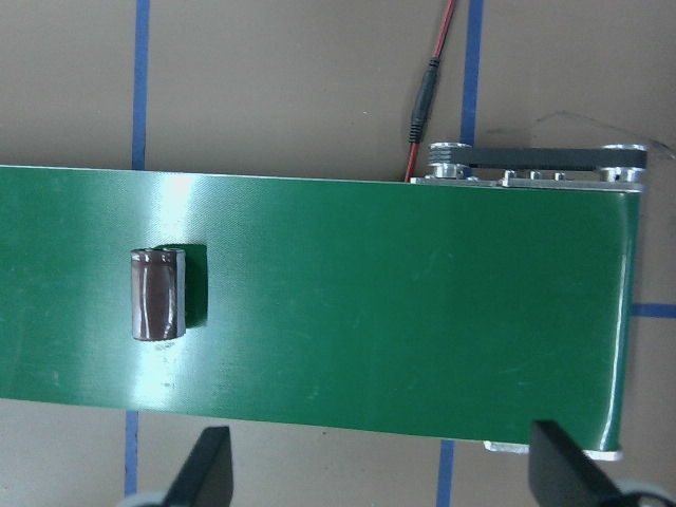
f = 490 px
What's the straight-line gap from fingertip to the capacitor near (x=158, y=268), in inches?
7.0
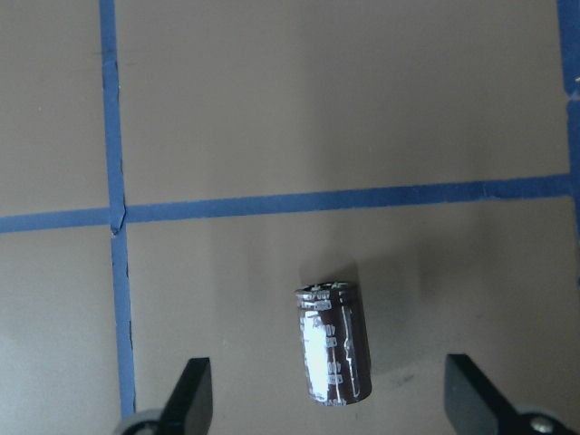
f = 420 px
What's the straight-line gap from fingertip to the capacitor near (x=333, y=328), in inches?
1.0
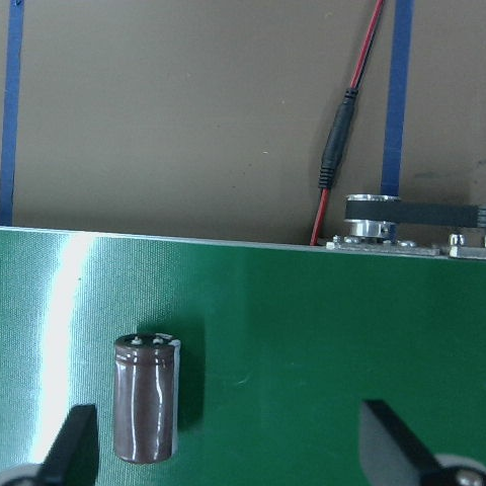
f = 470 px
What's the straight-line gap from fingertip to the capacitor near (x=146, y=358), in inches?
2.2
